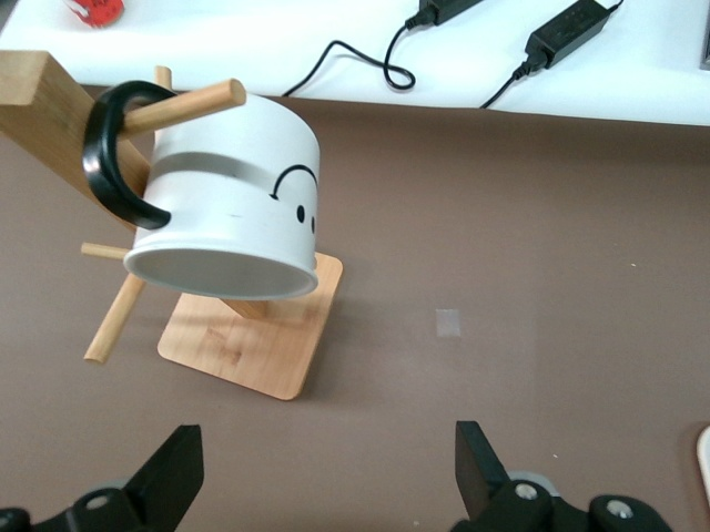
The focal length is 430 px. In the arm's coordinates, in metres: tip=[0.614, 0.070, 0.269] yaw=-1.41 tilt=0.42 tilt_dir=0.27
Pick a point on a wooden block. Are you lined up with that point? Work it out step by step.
Wooden block: pixel (262, 355)
Spot straight below the gripper: (364, 423)
Gap right in the picture ≈ -0.103 m
Gap up in the picture ≈ 0.069 m
Picture right, in the arm's axes = (cos(yaw), sin(yaw)) = (cos(-1.41), sin(-1.41)) = (0.160, -0.987)
Picture up, in the arm's axes = (-sin(yaw), cos(yaw)) = (0.987, 0.160)
Move = gap right * picture right + gap up * picture up = -0.103 * (0.160, -0.987) + 0.069 * (0.987, 0.160) = (0.052, 0.113) m
New position = tip + move = (0.614, 0.070) + (0.052, 0.113) = (0.666, 0.183) m
Distance to move = sqrt(0.052^2 + 0.113^2) = 0.124 m
Lined up (within 0.02 m)? 0.124 >= 0.02, so no
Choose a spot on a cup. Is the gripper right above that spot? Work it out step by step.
Cup: pixel (225, 216)
Spot straight below the gripper: (364, 423)
Gap right in the picture ≈ -0.044 m
Gap up in the picture ≈ 0.089 m
Picture right, in the arm's axes = (cos(yaw), sin(yaw)) = (cos(-1.41), sin(-1.41)) = (0.160, -0.987)
Picture up, in the arm's axes = (-sin(yaw), cos(yaw)) = (0.987, 0.160)
Move = gap right * picture right + gap up * picture up = -0.044 * (0.160, -0.987) + 0.089 * (0.987, 0.160) = (0.081, 0.058) m
New position = tip + move = (0.614, 0.070) + (0.081, 0.058) = (0.695, 0.128) m
Distance to move = sqrt(0.081^2 + 0.058^2) = 0.100 m
Lined up (within 0.02 m)? 0.100 >= 0.02, so no
